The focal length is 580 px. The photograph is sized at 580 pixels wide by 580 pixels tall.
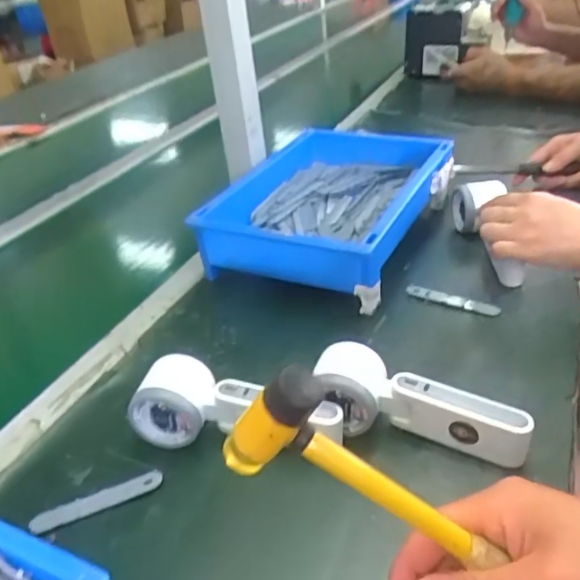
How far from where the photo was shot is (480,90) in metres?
1.286

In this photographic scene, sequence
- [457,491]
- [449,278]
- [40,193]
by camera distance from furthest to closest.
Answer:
[40,193] > [449,278] > [457,491]

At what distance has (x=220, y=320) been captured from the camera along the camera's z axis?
614 mm

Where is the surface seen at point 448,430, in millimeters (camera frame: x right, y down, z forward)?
(118, 104, 435)

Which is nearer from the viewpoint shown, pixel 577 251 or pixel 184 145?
pixel 577 251

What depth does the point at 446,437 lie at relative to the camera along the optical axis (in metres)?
0.440

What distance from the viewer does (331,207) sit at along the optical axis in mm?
737

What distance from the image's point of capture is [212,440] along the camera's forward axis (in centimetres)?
46.8

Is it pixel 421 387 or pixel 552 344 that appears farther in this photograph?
pixel 552 344

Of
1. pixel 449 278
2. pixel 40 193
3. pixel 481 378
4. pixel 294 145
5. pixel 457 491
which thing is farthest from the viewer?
pixel 40 193

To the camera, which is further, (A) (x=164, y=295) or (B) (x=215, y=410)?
(A) (x=164, y=295)

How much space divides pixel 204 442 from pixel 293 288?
207 mm

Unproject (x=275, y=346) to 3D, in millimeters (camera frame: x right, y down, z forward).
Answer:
(-15, 57, 586)

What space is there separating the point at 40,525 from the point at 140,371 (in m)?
0.172

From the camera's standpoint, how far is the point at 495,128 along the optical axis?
1.075 metres

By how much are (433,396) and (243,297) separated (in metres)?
0.267

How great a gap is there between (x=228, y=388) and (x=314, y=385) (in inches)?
8.15

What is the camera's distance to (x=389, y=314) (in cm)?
59.5

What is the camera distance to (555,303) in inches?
23.00

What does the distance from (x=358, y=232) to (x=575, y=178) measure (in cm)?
35.7

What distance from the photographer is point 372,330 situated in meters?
0.579

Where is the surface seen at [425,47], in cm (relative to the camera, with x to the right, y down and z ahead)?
(34.6, -61.9, 149.2)

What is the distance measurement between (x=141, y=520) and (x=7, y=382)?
1.489m
